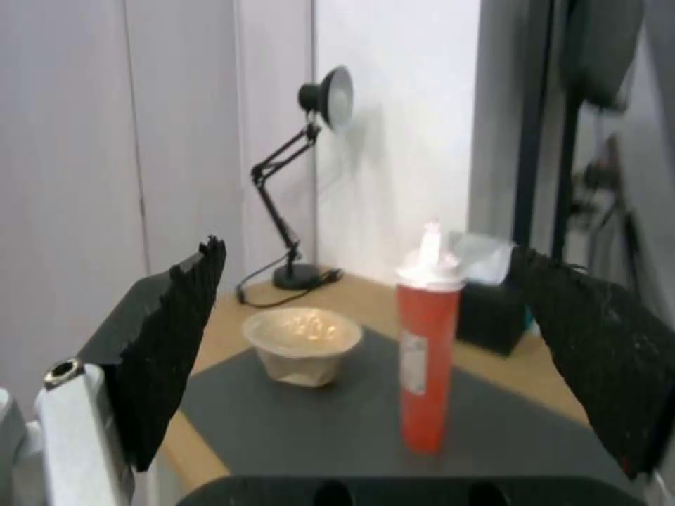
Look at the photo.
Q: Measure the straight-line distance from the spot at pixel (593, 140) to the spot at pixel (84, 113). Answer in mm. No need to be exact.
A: 2852
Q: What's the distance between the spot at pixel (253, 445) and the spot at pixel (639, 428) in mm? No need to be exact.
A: 435
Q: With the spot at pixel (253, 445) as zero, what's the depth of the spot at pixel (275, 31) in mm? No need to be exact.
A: 761
